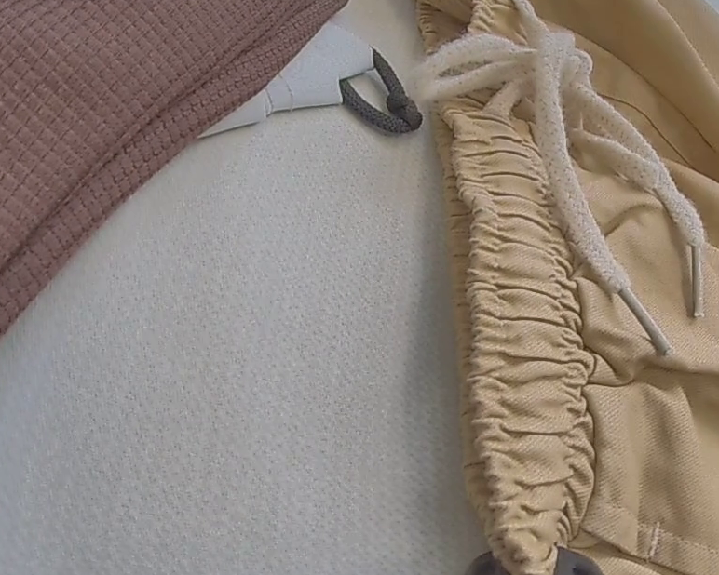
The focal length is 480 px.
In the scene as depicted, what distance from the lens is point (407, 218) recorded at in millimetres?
117

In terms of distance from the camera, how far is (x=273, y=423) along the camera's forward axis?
0.08 meters

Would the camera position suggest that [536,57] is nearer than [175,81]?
No

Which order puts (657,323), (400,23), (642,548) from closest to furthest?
(642,548)
(657,323)
(400,23)

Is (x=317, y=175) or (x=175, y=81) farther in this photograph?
(x=317, y=175)

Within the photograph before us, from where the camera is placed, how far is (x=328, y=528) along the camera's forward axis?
3.04 inches

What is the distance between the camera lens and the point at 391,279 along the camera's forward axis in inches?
4.18

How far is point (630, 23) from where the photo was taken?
145 mm

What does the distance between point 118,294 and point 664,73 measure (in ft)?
0.63

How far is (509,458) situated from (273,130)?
9.1 centimetres

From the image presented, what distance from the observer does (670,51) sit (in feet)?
0.48

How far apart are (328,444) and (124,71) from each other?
7.6 cm

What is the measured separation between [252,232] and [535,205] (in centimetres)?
6.5

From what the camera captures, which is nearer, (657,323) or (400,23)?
(657,323)

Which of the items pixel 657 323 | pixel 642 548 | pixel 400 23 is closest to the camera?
pixel 642 548

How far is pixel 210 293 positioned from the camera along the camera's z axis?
0.303ft

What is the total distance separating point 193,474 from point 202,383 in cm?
1.5

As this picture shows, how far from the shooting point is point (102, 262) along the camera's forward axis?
0.289ft

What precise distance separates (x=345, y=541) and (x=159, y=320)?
0.05 meters

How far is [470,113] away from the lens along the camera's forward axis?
0.13 meters

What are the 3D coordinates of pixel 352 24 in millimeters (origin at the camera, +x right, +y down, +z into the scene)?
(-6, -86, 151)

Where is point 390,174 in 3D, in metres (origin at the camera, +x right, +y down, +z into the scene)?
(0.007, -0.029, 0.124)

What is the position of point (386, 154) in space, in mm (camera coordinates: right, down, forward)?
(6, -35, 127)
